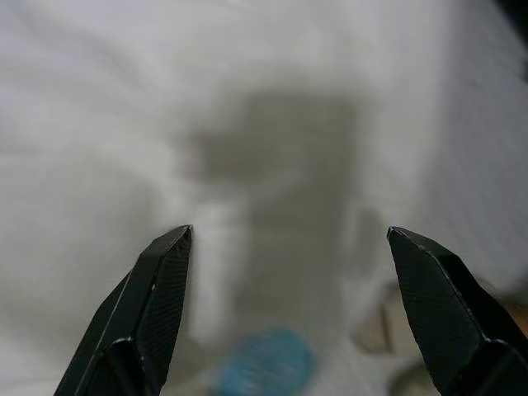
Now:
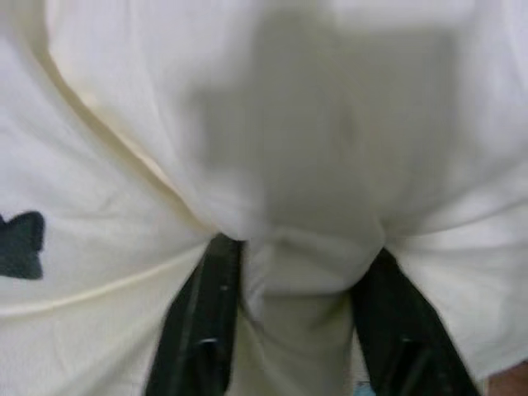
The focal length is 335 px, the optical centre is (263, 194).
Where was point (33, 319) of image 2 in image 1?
out of view
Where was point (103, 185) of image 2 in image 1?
out of view
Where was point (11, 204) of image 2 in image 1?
out of view
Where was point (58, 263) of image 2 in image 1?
out of view
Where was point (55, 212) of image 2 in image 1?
out of view
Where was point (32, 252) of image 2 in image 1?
out of view
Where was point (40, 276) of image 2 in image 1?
out of view
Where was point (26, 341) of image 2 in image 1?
out of view
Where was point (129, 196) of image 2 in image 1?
out of view
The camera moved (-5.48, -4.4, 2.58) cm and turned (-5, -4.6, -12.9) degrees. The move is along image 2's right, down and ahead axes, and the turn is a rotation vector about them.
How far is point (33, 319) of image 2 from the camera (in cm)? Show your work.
Same point in image 1: out of view, so can't triangulate
Estimated depth ≈ 9.7 cm
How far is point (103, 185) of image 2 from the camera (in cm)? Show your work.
Same point in image 1: out of view, so can't triangulate
Estimated depth ≈ 9.0 cm
